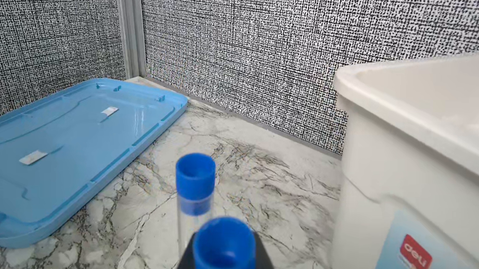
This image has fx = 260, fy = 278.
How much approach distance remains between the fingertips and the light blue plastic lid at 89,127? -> Around 11.5 in forward.
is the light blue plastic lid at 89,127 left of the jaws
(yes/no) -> Yes
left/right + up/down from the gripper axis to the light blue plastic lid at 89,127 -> Go 8.4 in left and 5.4 in down.
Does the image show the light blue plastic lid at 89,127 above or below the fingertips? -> The light blue plastic lid at 89,127 appears above the fingertips in the image.
